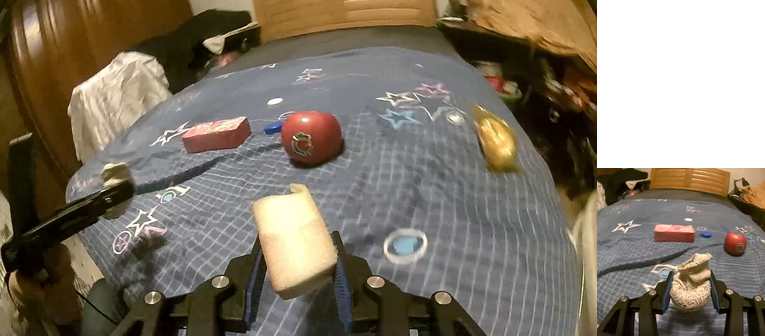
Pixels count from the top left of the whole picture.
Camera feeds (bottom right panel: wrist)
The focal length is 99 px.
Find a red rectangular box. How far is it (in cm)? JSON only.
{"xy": [674, 233], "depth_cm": 31.0}
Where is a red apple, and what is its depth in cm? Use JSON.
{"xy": [735, 244], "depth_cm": 28.8}
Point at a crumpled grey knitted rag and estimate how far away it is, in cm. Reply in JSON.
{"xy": [692, 285], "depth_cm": 10.3}
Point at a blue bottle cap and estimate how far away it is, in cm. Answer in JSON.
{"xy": [706, 234], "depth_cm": 36.7}
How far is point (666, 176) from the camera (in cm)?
148.0
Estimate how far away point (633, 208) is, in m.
0.604
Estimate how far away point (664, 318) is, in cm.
13.5
